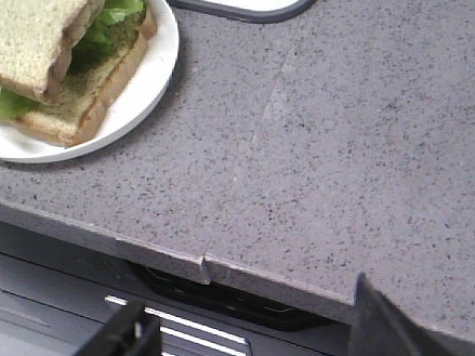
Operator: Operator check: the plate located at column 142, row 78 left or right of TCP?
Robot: Left.
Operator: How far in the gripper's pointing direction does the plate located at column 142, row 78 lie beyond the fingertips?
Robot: 29.1 centimetres.
